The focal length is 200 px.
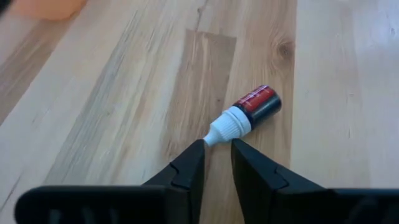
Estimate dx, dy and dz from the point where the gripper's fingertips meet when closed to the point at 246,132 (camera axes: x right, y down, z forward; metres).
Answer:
(0.015, -0.009, 0.002)

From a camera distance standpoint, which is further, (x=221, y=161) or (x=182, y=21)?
(x=182, y=21)

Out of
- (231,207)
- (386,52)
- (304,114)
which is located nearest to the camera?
(231,207)

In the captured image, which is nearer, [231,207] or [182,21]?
[231,207]

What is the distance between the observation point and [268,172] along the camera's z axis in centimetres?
6.8

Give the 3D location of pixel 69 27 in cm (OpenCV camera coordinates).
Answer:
(-10.3, -6.8, 15.7)

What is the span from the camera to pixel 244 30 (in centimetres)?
15.7

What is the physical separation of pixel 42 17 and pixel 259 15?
0.175 metres

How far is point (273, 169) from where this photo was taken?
0.229 ft

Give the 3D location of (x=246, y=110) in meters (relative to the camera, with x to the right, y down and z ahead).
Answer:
(0.025, -0.002, 0.109)

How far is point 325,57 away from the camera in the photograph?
147 millimetres

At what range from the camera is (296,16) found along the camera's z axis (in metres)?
0.165

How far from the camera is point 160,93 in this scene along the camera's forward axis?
0.434ft

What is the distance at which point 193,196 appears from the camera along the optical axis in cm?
6.3

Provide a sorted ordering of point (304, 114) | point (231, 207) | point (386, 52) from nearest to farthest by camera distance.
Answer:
point (231, 207)
point (304, 114)
point (386, 52)

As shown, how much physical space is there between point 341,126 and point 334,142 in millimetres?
13

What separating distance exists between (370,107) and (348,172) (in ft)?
0.163

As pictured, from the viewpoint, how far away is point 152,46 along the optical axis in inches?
5.87

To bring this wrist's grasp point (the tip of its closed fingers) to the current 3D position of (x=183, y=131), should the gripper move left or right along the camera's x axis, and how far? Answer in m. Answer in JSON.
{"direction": "left", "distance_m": 0.021}

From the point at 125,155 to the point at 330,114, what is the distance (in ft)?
0.420

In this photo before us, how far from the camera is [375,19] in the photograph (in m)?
0.164

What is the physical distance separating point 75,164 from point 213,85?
0.311ft

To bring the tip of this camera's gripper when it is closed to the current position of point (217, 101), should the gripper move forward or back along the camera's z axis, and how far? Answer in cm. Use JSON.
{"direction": "forward", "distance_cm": 2.1}

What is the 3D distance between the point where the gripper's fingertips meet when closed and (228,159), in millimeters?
10

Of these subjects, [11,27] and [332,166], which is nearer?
[332,166]

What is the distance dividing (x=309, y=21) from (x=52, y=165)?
20.6 centimetres

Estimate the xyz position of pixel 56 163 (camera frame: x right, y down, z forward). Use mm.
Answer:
(-81, 28, 112)
